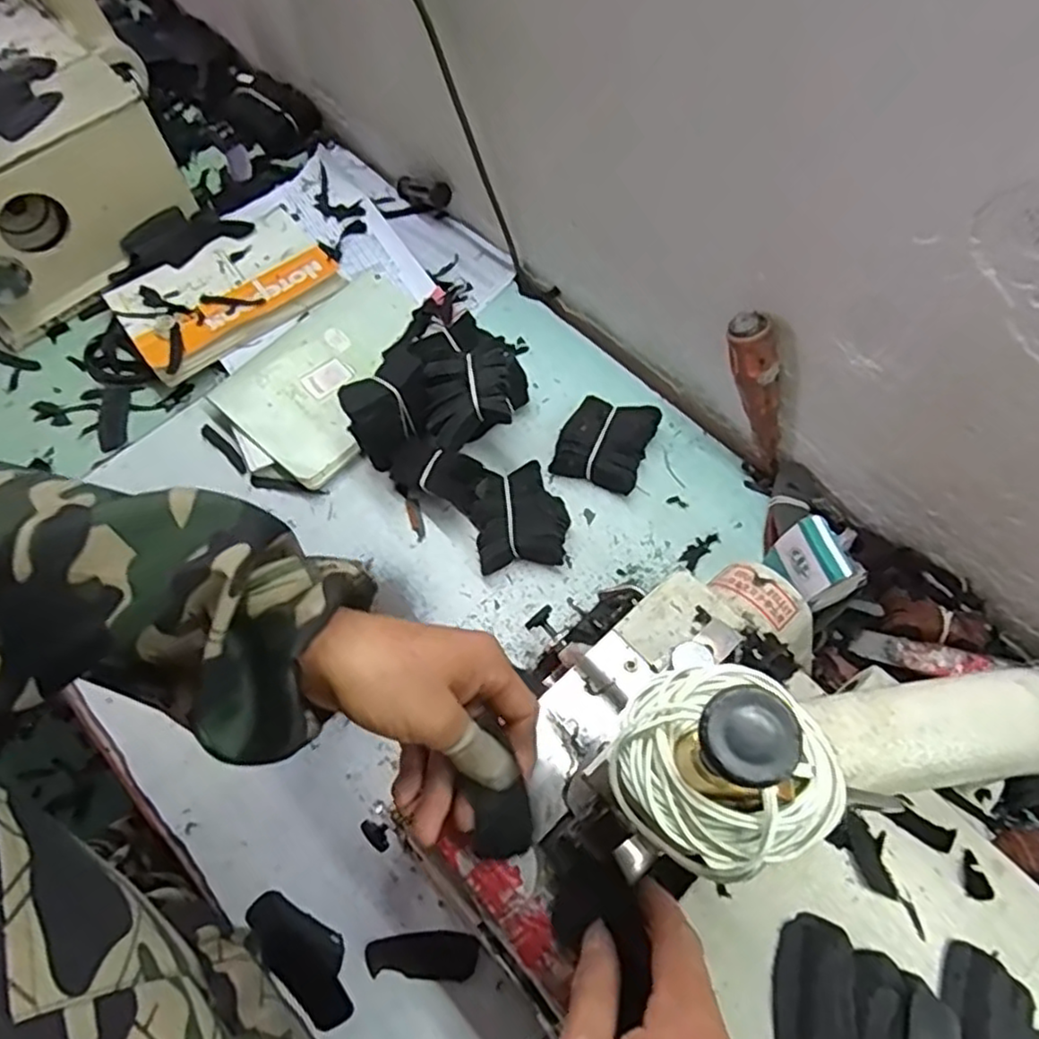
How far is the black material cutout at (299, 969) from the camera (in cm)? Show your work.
Edge pixels: (257, 898), (353, 1013)
Real size: about 9.9 cm
Size in the image = sqrt((353 - 257)^2 + (1013 - 898)^2) = 150 px
Focal length: about 690 px
Distance from the camera = focal length * real size / size in the image = 690 * 9.9 / 150 = 45.5 cm
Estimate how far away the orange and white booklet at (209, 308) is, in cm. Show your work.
Edge pixels: (131, 344), (314, 238)
Real size: about 20.9 cm
Size in the image = sqrt((314 - 131)^2 + (344 - 238)^2) = 211 px
Distance from the camera = focal length * real size / size in the image = 690 * 20.9 / 211 = 68.3 cm
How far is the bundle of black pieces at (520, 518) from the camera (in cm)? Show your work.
Edge pixels: (532, 460), (531, 563)
Real size: about 8.6 cm
Size in the image = sqrt((532 - 531)^2 + (563 - 460)^2) = 103 px
Distance from the camera = focal length * real size / size in the image = 690 * 8.6 / 103 = 57.6 cm
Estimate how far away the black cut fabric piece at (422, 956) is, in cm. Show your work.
Edge pixels: (364, 950), (478, 958)
Real size: about 7.6 cm
Size in the image = sqrt((478 - 364)^2 + (958 - 950)^2) = 114 px
Distance from the camera = focal length * real size / size in the image = 690 * 7.6 / 114 = 46.0 cm
